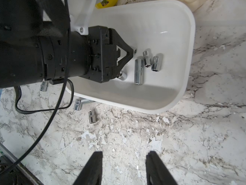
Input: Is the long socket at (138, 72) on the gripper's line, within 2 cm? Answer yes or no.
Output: no
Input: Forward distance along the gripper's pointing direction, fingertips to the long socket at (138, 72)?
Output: Roughly 17.4 cm.
